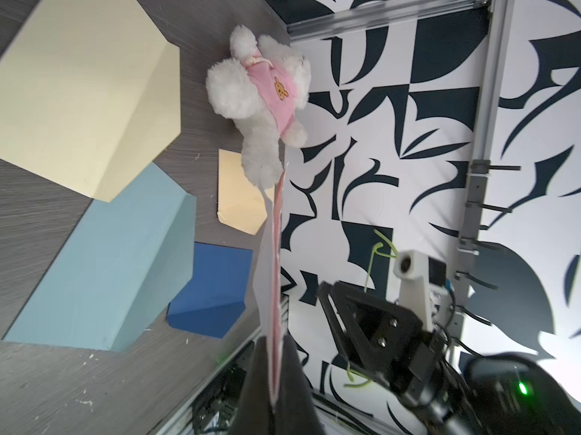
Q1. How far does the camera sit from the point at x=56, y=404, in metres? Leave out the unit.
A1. 0.254

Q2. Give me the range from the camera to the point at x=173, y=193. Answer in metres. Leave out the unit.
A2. 0.360

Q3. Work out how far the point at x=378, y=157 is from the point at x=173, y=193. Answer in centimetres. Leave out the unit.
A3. 51.8

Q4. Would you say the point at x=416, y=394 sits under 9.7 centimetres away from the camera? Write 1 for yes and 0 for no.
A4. 0

